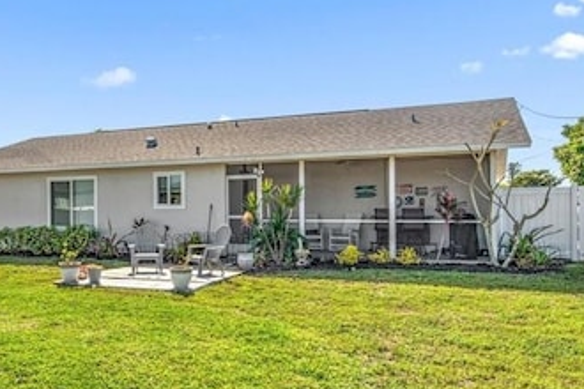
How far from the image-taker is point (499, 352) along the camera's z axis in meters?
5.78

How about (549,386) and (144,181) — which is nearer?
(549,386)

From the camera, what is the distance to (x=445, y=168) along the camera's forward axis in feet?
51.0

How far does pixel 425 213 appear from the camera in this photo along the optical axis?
15366mm

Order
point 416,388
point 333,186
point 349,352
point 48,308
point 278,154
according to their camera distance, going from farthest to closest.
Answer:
point 333,186
point 278,154
point 48,308
point 349,352
point 416,388

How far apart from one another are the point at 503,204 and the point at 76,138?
41.9ft

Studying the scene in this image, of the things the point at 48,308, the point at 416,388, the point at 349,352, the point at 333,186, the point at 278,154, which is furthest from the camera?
the point at 333,186

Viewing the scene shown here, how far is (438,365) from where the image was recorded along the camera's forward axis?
531 centimetres

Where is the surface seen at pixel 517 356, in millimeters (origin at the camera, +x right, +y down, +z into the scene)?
(2117, 1562, 5680)

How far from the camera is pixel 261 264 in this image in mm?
12157

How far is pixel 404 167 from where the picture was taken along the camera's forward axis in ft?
51.5

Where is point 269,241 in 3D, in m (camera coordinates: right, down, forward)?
(-0.53, 1.04, 12.31)

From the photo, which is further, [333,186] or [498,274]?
[333,186]

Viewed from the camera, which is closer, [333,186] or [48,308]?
[48,308]

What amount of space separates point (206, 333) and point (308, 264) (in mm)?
6257

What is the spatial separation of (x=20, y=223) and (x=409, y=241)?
10820 mm

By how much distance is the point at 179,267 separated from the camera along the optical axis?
29.7 feet

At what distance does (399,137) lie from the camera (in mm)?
13731

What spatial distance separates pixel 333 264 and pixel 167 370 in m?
7.95

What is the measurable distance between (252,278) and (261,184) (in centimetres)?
364

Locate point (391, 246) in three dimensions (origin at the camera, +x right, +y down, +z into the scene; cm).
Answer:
(213, 117, 1276)

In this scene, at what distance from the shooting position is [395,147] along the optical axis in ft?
42.0

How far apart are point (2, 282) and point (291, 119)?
10.1m
